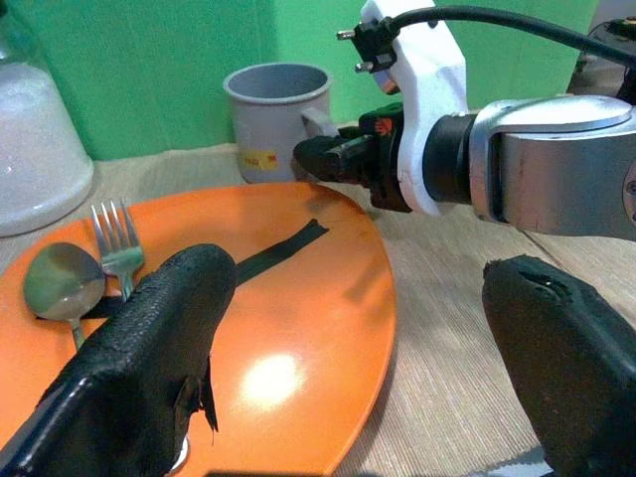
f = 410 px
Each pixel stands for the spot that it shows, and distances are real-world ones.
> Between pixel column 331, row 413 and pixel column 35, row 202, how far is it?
261 millimeters.
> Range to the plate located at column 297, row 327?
228 millimeters.
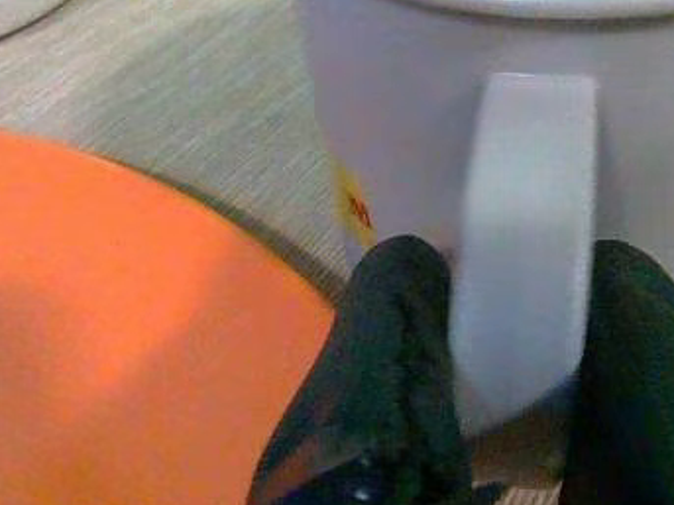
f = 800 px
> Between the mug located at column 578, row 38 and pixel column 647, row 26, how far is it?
7 millimeters.
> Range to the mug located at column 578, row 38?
80 millimeters.
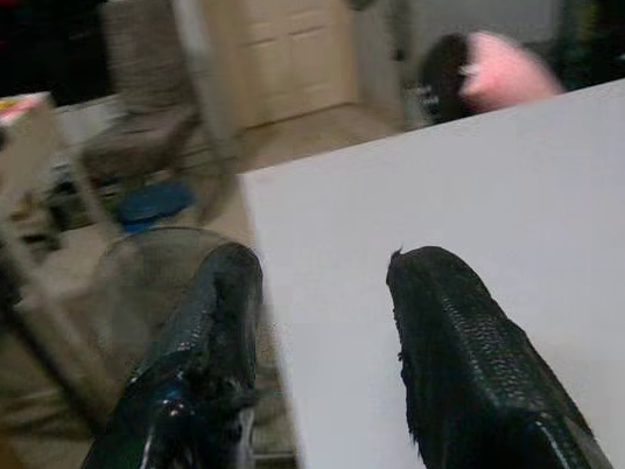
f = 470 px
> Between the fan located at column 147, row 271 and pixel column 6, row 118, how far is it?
532 millimeters.
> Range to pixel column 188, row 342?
66 millimeters.
